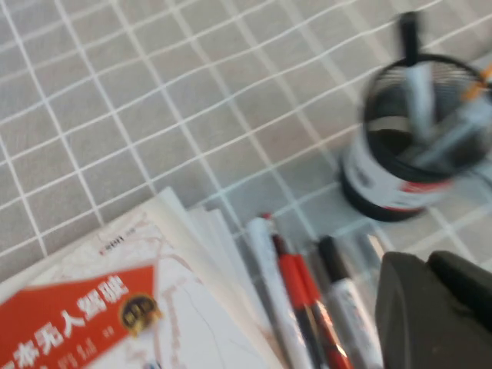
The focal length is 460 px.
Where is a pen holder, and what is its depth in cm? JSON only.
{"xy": [407, 154], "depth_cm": 29.6}
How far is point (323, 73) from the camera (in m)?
0.425
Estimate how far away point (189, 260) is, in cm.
34.3
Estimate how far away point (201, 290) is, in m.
0.331
